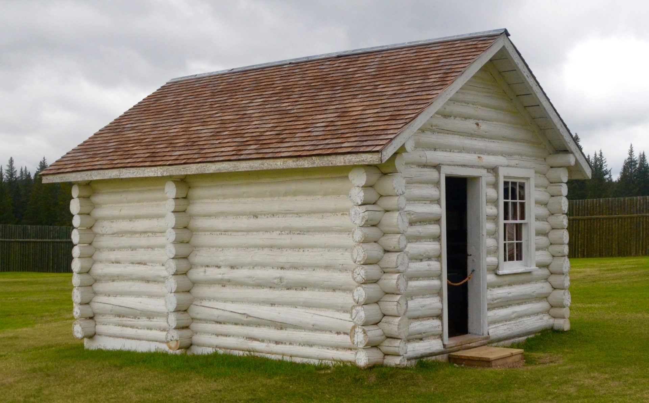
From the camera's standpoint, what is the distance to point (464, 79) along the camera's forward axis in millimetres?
10328

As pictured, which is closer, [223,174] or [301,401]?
[301,401]

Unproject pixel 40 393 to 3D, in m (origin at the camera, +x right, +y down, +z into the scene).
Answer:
(-3.78, 2.55, 9.87)

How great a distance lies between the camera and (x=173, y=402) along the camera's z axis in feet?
29.1

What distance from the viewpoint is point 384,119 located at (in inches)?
380

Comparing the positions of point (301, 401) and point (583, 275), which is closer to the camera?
point (301, 401)

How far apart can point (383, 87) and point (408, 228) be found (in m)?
2.29

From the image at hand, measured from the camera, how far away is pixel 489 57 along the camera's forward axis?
10805 millimetres

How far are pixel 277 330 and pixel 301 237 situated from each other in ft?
4.59

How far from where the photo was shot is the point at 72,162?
1288cm

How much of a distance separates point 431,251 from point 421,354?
1.39 metres

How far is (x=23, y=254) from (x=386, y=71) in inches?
1032

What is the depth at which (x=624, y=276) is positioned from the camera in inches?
843

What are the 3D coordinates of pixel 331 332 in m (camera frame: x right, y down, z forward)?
(0.10, 1.72, 9.78)

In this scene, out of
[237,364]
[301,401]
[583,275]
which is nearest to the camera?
[301,401]

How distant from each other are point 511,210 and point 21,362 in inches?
326

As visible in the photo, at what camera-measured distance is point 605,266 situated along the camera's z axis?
24.4 metres

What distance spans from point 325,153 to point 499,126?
12.3ft

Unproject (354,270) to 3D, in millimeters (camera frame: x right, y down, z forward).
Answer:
(378, 861, 9258)

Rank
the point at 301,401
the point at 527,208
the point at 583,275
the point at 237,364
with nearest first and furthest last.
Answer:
the point at 301,401 < the point at 237,364 < the point at 527,208 < the point at 583,275

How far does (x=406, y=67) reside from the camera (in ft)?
37.1

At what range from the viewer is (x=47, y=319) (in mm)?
17625

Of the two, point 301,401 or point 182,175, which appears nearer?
point 301,401
